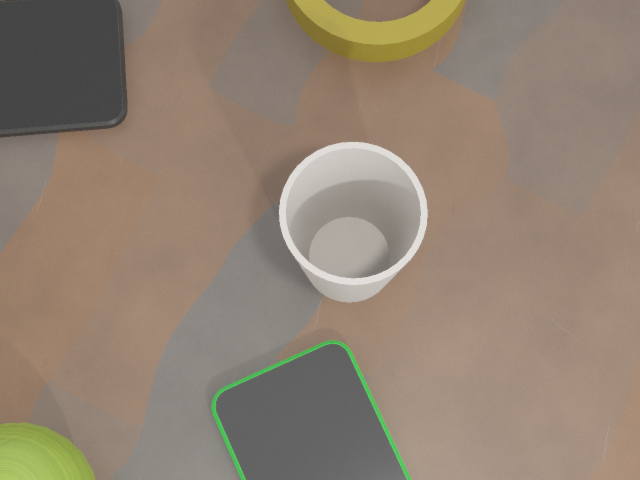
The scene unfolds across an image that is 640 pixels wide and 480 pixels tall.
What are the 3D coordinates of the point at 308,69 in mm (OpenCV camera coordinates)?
(-6, -90, 725)

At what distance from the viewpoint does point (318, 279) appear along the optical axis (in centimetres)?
62.4

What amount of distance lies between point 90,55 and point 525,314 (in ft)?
0.863

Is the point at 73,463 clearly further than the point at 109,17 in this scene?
No

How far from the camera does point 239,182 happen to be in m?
0.710

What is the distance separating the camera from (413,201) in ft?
2.061

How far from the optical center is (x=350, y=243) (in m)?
0.697

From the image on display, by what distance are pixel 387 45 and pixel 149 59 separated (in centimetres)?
12.7

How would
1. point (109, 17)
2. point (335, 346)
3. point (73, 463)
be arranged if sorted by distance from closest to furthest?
1. point (73, 463)
2. point (335, 346)
3. point (109, 17)

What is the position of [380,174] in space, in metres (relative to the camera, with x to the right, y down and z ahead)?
(0.028, -0.031, 0.643)

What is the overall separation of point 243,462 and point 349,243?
123mm

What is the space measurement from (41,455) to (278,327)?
0.140 metres

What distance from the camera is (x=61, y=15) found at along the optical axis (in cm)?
72.4

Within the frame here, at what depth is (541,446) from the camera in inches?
26.61

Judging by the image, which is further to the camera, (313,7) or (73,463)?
(313,7)

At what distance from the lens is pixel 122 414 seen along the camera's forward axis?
0.680m

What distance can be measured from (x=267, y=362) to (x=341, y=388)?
0.133ft

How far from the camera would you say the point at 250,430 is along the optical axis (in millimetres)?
669

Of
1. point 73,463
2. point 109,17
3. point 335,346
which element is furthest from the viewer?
point 109,17

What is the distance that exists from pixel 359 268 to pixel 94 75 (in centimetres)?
17.2

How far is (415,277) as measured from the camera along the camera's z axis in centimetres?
69.7

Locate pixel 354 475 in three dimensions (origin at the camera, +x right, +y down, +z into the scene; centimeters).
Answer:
(1.7, 11.4, 66.4)
